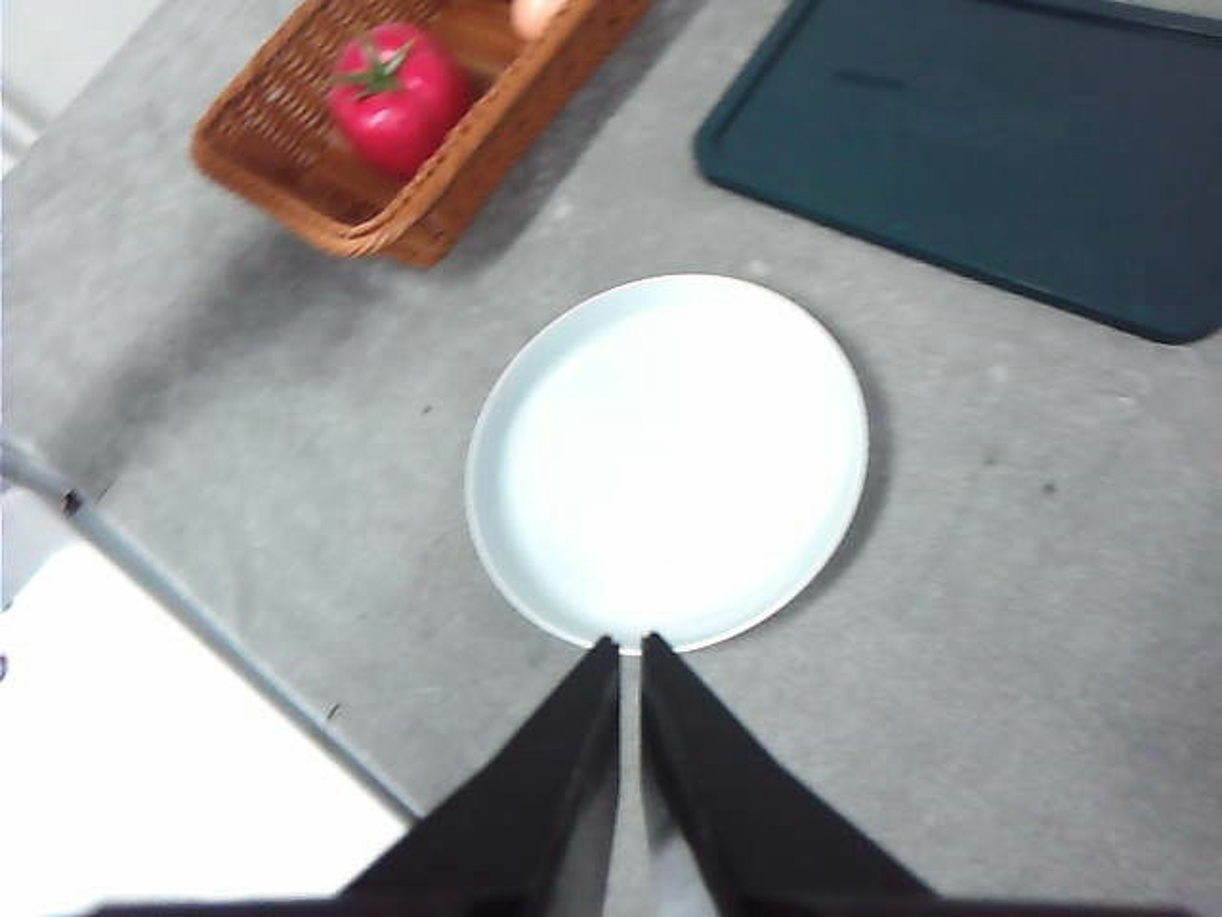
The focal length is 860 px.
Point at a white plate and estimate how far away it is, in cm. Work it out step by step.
Pixel: (673, 444)
Edge pixels: (468, 464), (865, 464)
Apparent span = 865 - 468 = 397 px
True span: about 18.5 cm
Depth = focal length * true span / apparent span = 860 * 18.5 / 397 = 40.1 cm
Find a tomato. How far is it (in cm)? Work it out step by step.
Pixel: (401, 90)
Edge pixels: (349, 140), (442, 47)
Apparent span = sqrt((442 - 349)^2 + (140 - 47)^2) = 132 px
True span: about 7.6 cm
Depth = focal length * true span / apparent span = 860 * 7.6 / 132 = 49.5 cm
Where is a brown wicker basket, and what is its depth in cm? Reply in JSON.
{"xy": [264, 138], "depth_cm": 54.1}
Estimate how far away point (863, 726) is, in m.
0.332
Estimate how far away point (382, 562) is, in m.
0.431
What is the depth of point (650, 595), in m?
0.376
